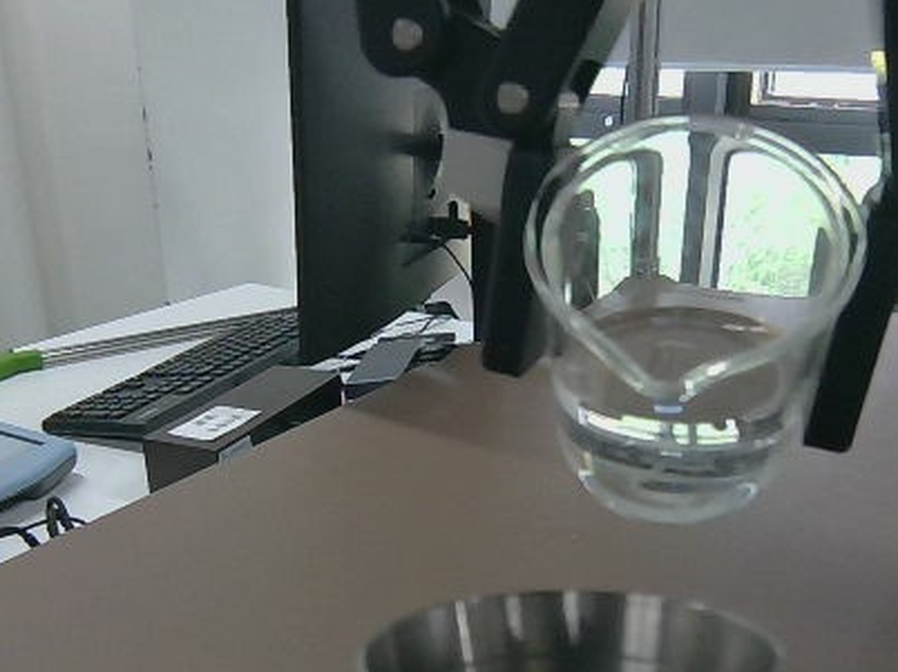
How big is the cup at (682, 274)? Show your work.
Real span: about 6.2 cm
Opposite edges: (602, 499), (738, 121)
Span in the image = sqrt((738 - 602)^2 + (499 - 121)^2) = 402 px
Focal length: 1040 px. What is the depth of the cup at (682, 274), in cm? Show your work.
Distance from the camera = focal length * real span / span in the image = 1040 * 6.2 / 402 = 16.0 cm
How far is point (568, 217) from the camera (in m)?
0.16
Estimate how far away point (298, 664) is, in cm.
54.8
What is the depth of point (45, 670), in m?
0.54
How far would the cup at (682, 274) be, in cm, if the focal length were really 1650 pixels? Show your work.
Distance from the camera = focal length * real span / span in the image = 1650 * 6.2 / 402 = 25.4 cm
